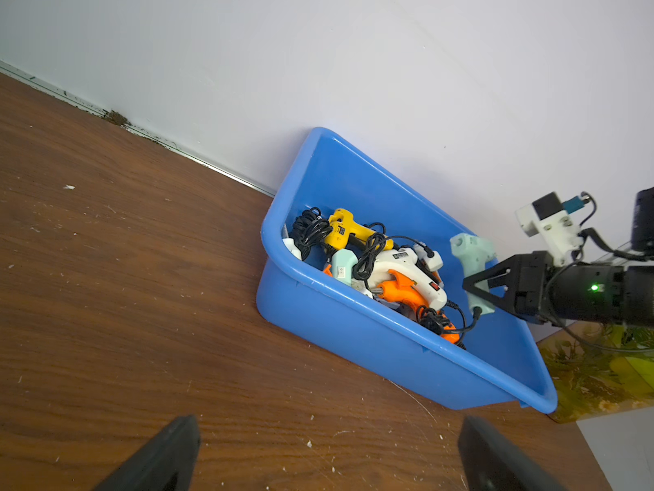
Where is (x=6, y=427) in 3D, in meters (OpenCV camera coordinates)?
(-0.218, 0.115, 0.175)

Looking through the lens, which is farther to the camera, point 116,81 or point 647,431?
point 647,431

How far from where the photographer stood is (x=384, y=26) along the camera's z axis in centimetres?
36.4

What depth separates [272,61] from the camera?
0.386 meters

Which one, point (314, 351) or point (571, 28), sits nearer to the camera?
point (314, 351)

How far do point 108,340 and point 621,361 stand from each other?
0.728 meters

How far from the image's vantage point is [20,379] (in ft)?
0.635

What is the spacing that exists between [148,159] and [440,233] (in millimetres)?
491

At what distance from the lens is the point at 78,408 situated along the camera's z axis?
0.654ft

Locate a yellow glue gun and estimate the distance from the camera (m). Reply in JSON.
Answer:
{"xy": [344, 232], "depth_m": 0.412}

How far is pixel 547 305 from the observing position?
0.302 m

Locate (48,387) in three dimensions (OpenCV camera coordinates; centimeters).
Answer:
(-21.1, 10.0, 19.8)

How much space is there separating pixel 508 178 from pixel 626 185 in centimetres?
22.9

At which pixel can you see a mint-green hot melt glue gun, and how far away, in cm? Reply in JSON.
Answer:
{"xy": [473, 255], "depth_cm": 41.2}

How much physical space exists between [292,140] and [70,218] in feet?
0.987

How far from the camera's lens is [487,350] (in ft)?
1.336

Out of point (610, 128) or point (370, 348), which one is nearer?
point (370, 348)

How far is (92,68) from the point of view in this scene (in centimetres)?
38.8

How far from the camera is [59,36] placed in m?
0.365
